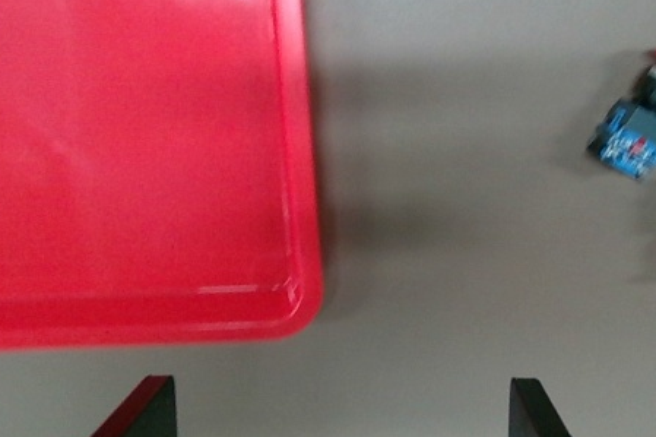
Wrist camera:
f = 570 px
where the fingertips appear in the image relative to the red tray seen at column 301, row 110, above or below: below
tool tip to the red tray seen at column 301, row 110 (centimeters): 20.1
